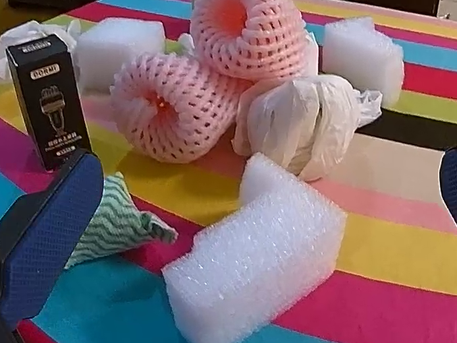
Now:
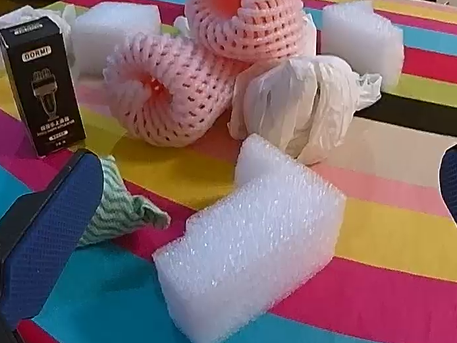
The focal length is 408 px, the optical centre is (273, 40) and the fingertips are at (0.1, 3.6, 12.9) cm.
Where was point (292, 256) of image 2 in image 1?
[294, 270]
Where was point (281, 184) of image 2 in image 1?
[284, 201]
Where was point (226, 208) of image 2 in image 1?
[231, 224]
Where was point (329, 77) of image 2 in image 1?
[331, 97]
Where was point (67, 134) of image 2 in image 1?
[74, 150]
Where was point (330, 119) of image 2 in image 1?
[331, 137]
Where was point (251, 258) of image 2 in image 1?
[256, 272]
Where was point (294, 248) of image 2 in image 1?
[297, 263]
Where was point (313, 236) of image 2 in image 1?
[315, 251]
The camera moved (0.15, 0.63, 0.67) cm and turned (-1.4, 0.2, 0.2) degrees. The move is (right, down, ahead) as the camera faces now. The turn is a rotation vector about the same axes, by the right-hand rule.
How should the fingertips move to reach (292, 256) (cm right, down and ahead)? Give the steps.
In image 1: (294, 270)
Lens distortion: too large to triangulate
Estimated depth ~ 14.7 cm
Right of the camera ~ 0.8 cm
Down from the camera ~ 8.6 cm
Offset = (right, down, depth) - fingertips = (0.8, 8.6, 14.7) - (0.1, 3.6, 12.9) = (0.7, 5.0, 1.8) cm
Between the fingers? no
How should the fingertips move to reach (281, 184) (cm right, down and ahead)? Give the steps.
In image 1: (284, 201)
Lens distortion: small
Without the rotation = (284, 201) rotated by (1.4, -0.2, -0.2) degrees = (283, 190)
Shift in y = 190 - 184 = 6 px, too small to triangulate
Estimated depth ~ 17.0 cm
Right of the camera ~ 0.4 cm
Down from the camera ~ 6.3 cm
Offset = (right, down, depth) - fingertips = (0.4, 6.3, 17.0) - (0.1, 3.6, 12.9) = (0.3, 2.7, 4.1) cm
Between the fingers? no
